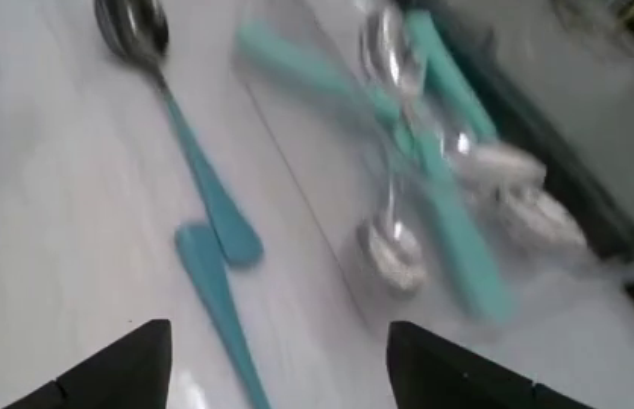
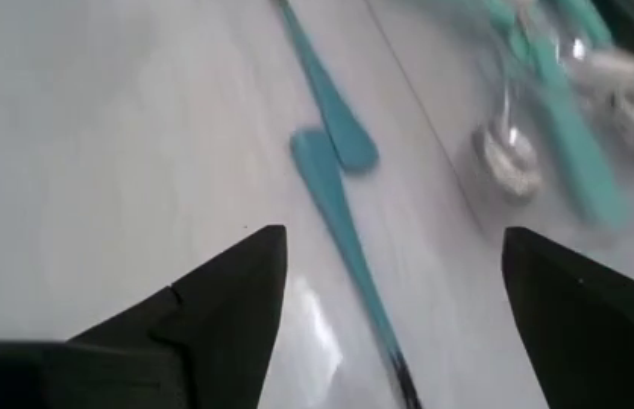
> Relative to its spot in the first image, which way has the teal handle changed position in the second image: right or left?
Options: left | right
right
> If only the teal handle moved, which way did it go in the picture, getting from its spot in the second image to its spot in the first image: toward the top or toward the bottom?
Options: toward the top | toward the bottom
toward the bottom
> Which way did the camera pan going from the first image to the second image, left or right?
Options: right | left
left
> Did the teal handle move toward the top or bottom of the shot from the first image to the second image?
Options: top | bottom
top
